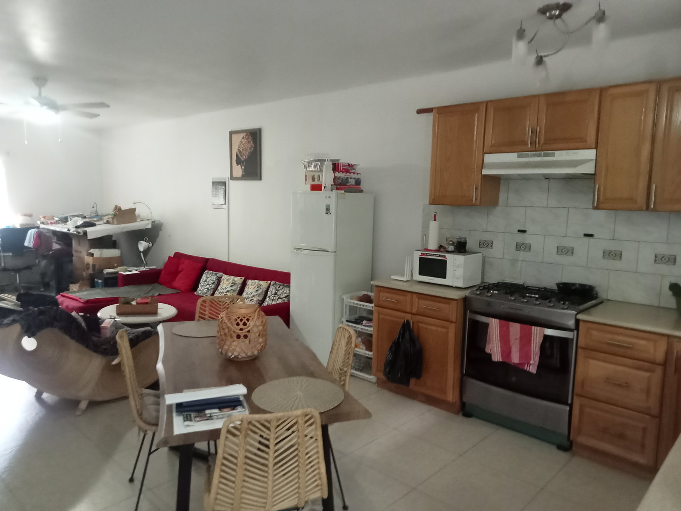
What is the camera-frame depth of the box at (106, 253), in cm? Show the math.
Opposite edges: (87, 253), (120, 252)
True span across the view ≈ 42.9 cm
Span in the image = √((120 - 87)² + (253 - 252)²) = 33 px
Focal length ≈ 550 px
Depth = focal length × true span / span in the image = 550 × 42.9 / 33 = 715.0 cm
